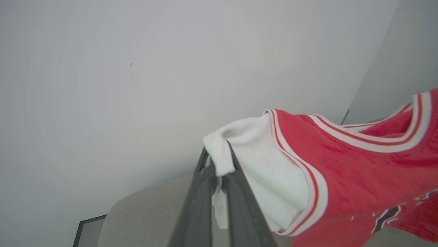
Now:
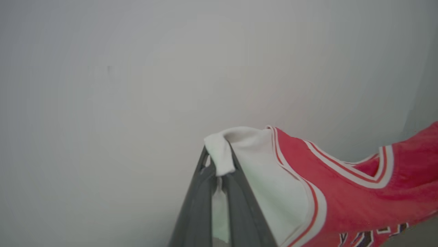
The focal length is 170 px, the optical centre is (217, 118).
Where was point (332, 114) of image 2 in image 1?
[282, 101]
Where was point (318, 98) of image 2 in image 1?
[273, 91]
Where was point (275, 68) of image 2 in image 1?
[245, 69]
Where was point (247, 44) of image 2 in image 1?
[227, 52]
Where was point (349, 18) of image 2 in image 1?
[301, 39]
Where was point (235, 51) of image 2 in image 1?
[218, 56]
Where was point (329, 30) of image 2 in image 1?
[285, 46]
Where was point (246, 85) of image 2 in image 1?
[223, 79]
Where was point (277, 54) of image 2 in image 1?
[247, 60]
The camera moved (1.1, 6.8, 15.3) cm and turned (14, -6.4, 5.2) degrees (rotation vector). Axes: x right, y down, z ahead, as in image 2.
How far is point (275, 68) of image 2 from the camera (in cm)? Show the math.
Same point in image 1: (245, 69)
Lens distortion: small
Corrected for the turn = (245, 69) rotated by (-14, 6.4, -5.2) degrees = (261, 108)
Disparity in y = 108 − 68 = 40 px
Pixels from centre = 108 − 118 = -10 px
Depth = (focal length × move down − pixels from centre × move ahead) ÷ disparity = (170 × 6.8 − (-10) × 15.3) ÷ 40 = (1156 − (-153)) ÷ 40 = 1309 ÷ 40 = 32.7 cm
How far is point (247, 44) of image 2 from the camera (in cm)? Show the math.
Same point in image 1: (227, 52)
Lens distortion: small
Corrected for the turn = (227, 52) rotated by (-14, 6.4, -5.2) degrees = (241, 95)
Disparity in y = 95 − 44 = 51 px
Pixels from centre = 95 − 118 = -23 px
Depth = (focal length × move down − pixels from centre × move ahead) ÷ disparity = (170 × 6.8 − (-23) × 15.3) ÷ 51 = (1156 − (-351.9)) ÷ 51 = 1507.9 ÷ 51 = 29.6 cm
